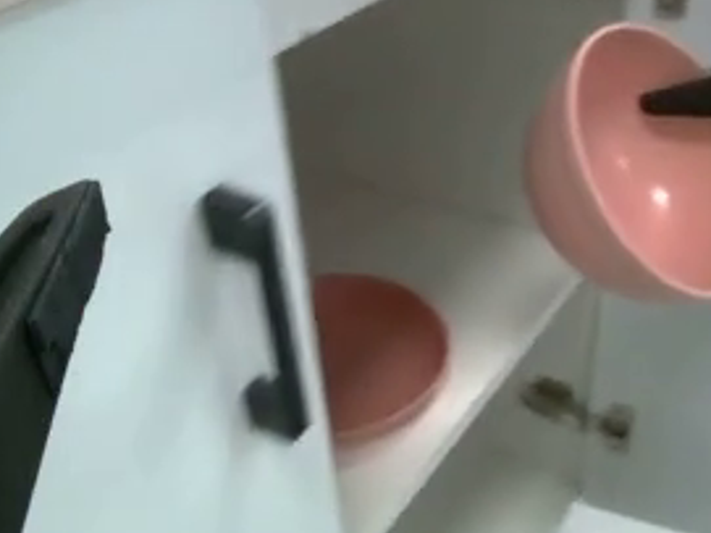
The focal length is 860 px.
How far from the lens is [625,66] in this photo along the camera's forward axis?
0.457 meters

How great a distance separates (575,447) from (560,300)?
0.186m

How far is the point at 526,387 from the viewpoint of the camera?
0.768m

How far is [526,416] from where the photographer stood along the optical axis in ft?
2.555

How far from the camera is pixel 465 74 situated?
651 mm

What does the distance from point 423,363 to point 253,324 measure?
30.5 cm

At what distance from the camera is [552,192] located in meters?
0.423

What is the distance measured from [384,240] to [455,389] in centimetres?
19.4

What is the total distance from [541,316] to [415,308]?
0.338 ft

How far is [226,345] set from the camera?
274 mm

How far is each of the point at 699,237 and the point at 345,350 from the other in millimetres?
241

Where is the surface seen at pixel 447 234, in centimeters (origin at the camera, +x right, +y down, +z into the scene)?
(7.9, -2.5, 73.2)

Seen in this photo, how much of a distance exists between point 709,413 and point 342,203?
1.170 ft

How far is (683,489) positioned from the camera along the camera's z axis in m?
0.742

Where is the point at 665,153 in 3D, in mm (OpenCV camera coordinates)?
(170, -61, 470)

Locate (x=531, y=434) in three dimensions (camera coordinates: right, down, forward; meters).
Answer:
(0.161, 0.154, 0.785)

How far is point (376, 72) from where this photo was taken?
694mm

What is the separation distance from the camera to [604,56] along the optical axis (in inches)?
17.65
